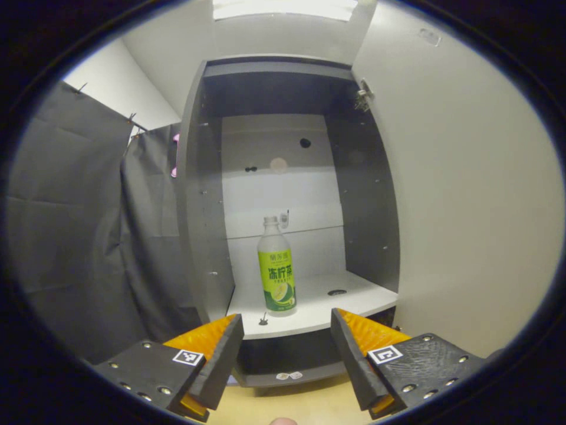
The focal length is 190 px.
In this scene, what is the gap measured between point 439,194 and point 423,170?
0.06 m

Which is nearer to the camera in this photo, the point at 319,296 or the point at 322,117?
the point at 319,296

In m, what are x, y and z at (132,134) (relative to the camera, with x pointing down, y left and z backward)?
(-0.639, 1.067, -0.902)

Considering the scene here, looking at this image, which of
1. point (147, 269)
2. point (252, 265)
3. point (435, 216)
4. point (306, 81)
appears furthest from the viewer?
point (147, 269)

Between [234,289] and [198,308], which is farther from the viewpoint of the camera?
[234,289]

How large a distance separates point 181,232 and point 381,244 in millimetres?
412

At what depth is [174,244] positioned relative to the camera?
0.82m

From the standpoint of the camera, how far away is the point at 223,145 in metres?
0.55

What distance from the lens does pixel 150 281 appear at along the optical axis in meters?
0.75

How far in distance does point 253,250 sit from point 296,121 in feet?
1.69

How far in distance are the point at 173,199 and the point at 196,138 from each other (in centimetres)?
71.2

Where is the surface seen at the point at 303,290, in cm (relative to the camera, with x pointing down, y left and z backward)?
(23.8, -5.5, -46.4)

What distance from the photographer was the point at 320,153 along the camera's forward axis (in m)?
0.60

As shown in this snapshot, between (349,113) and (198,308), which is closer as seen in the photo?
(198,308)

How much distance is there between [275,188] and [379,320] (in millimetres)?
502

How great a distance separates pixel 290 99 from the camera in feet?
1.59

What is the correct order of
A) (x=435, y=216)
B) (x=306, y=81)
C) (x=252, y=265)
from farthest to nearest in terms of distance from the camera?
(x=252, y=265)
(x=306, y=81)
(x=435, y=216)

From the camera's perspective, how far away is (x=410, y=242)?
293 millimetres

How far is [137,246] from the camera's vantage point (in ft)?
2.53

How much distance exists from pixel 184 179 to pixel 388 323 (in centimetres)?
53.1

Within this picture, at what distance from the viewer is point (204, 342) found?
89 millimetres

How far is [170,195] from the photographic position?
2.871ft

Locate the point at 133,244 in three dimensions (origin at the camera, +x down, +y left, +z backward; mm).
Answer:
(189, 807, -769)
